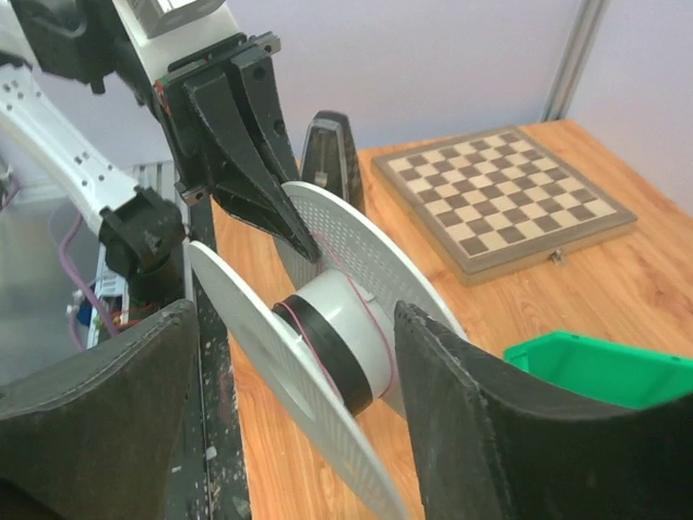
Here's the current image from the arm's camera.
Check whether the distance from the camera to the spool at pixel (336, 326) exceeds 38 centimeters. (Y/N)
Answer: N
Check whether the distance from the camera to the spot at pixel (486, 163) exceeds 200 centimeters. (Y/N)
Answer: N
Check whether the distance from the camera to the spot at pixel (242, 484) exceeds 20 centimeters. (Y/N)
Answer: Y
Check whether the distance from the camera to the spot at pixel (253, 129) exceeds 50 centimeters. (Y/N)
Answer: N
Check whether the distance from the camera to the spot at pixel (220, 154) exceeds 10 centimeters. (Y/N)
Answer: Y
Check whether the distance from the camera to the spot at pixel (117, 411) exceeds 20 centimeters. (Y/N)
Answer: N
